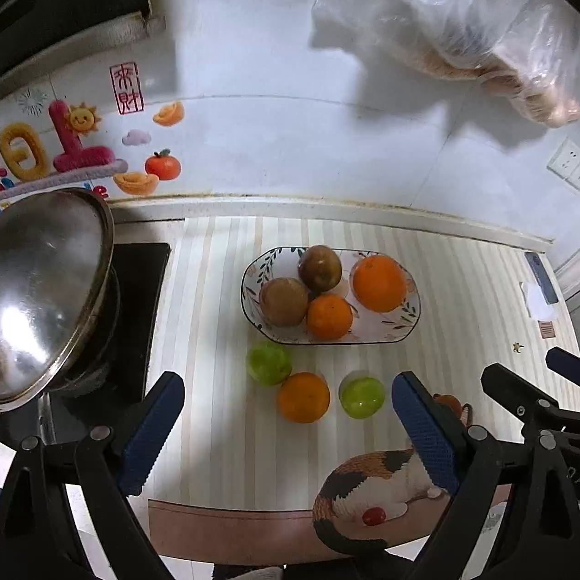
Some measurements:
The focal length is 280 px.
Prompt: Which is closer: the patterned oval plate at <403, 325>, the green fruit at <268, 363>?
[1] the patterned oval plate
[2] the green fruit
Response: 2

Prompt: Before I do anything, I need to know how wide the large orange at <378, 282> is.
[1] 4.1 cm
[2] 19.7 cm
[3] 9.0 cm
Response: 3

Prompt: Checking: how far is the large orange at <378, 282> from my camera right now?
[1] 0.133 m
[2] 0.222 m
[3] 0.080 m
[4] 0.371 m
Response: 4

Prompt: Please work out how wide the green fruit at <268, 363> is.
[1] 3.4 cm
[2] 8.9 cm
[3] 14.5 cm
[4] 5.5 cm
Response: 4

